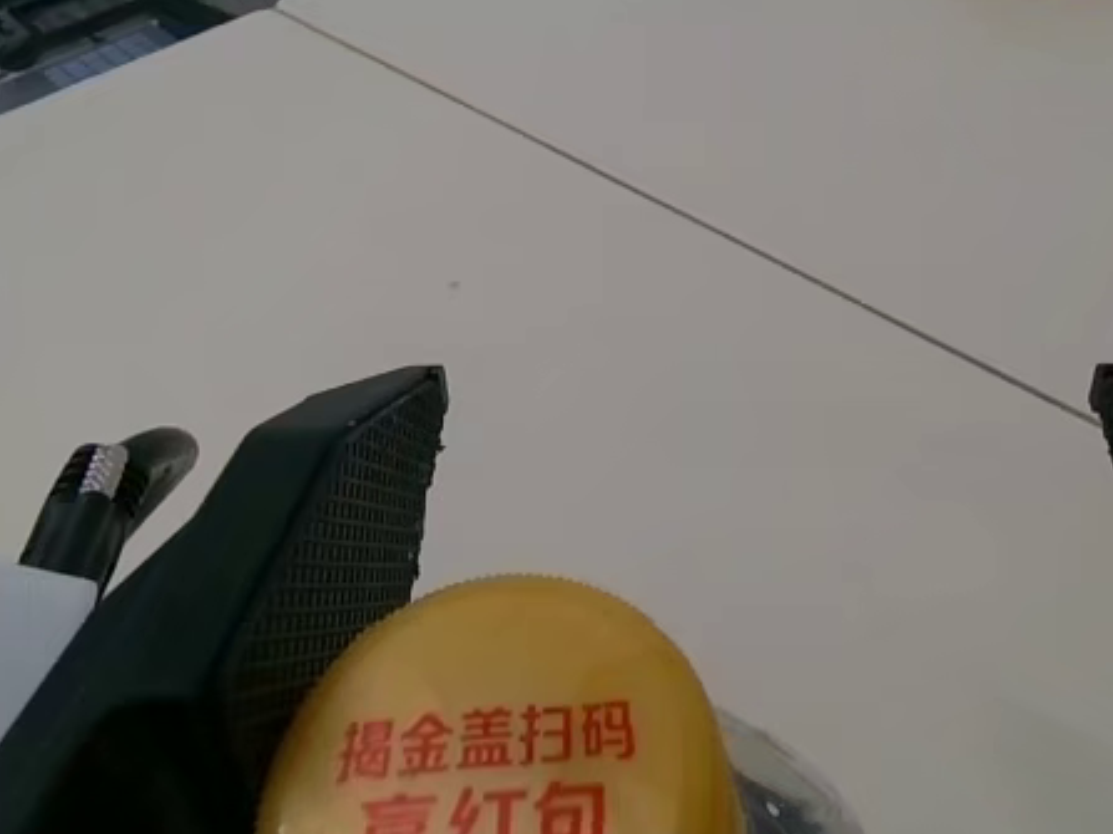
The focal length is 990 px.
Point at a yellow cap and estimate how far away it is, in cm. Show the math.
Location: (514, 740)
Opposite edges: (287, 739), (720, 739)
Apparent span = 720 − 287 = 433 px
Physical span ≈ 2.8 cm
Depth = focal length × physical span / apparent span = 990 × 2.8 / 433 = 6.4 cm
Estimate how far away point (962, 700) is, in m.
0.20
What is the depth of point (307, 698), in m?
0.07
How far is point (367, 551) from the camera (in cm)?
8.0
